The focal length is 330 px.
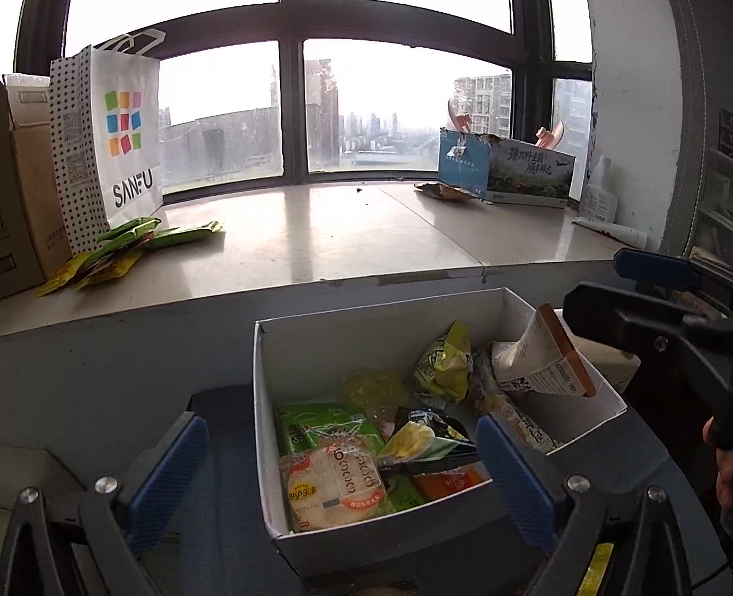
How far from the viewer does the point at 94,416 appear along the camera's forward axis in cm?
33.6

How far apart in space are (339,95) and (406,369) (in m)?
0.728

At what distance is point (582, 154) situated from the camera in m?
0.728

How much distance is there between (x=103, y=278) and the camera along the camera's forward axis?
0.336 metres

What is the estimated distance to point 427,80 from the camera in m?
0.774

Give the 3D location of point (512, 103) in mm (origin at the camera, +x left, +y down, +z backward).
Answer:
(-484, -640, -851)

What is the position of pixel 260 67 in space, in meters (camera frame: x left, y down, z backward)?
(0.255, -0.594, -0.645)

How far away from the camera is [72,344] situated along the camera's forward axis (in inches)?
10.96

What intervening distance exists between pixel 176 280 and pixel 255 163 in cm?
54.8

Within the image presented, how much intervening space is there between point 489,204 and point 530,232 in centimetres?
16.9

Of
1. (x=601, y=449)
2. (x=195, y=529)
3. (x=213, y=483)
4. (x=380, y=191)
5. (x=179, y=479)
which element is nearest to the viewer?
(x=179, y=479)

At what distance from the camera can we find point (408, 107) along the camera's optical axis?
2.640 feet

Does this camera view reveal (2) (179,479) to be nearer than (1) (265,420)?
Yes

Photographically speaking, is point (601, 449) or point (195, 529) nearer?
point (195, 529)

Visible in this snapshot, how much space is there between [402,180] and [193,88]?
616 mm

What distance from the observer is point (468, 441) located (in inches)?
9.44

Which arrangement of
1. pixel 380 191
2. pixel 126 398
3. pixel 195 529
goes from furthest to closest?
1. pixel 380 191
2. pixel 126 398
3. pixel 195 529

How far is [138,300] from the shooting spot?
306 mm

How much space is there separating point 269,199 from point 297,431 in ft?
1.745

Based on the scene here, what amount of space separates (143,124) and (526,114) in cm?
107.8

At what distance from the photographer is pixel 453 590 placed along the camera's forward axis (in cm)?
18.0

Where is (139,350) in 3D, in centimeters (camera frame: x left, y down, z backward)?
(26.8, 5.8, -31.5)

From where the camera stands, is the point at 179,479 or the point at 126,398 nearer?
the point at 179,479
